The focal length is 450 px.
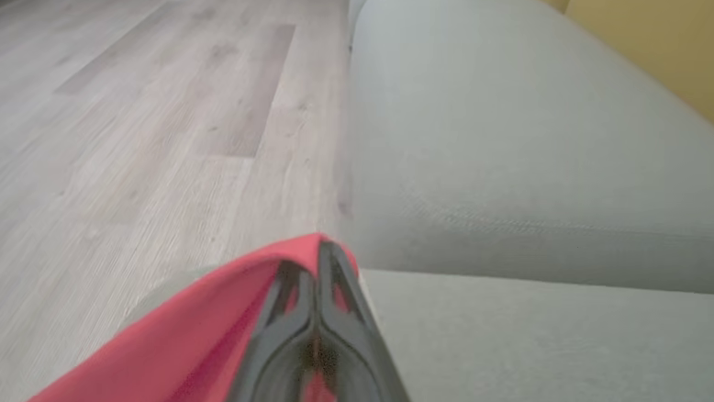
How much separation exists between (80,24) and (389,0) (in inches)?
62.22

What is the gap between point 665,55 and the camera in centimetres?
97.8

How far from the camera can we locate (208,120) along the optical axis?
4.412 feet

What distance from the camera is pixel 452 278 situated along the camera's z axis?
16.31 inches

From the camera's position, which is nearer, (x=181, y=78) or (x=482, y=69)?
(x=482, y=69)

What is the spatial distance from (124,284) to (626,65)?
108.9 cm

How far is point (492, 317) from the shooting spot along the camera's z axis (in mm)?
365

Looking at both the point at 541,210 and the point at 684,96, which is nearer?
the point at 541,210

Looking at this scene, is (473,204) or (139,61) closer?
(473,204)

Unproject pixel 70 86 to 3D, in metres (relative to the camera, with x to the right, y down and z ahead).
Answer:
(-0.987, -0.397, 1.456)

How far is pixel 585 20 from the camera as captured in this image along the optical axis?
4.311ft

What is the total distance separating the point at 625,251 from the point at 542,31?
688mm

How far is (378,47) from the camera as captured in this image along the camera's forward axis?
3.245 feet

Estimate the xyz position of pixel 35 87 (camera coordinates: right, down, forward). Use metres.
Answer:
(-1.102, -0.393, 1.432)

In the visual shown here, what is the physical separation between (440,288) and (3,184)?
1.124m

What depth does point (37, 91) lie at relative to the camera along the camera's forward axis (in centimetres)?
141.2

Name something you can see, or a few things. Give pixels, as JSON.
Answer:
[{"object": "garment", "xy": [164, 389]}]

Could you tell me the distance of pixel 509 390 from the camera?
1.003 feet
